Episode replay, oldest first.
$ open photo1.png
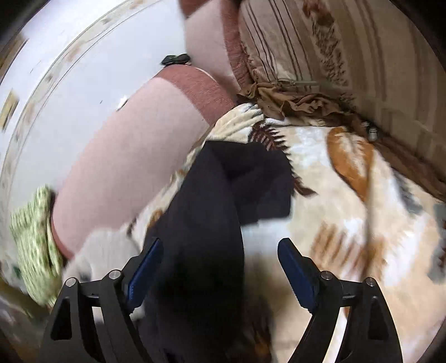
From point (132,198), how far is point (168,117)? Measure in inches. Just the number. 9.1
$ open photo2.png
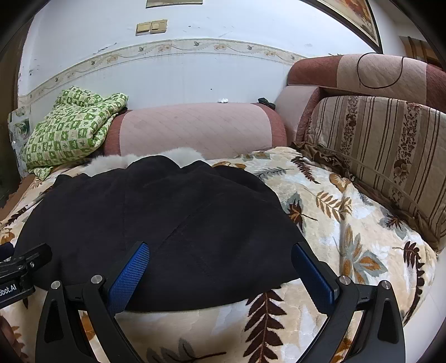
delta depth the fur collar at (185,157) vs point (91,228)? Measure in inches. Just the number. 10.1
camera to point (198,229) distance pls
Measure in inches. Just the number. 7.2
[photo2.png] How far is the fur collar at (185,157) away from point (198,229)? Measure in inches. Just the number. 10.6
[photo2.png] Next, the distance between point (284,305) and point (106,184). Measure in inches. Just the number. 11.3
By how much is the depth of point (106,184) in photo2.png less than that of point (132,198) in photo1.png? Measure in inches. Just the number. 8.4
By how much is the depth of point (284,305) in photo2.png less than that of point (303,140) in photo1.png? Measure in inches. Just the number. 4.1
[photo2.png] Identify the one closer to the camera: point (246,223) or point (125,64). point (246,223)
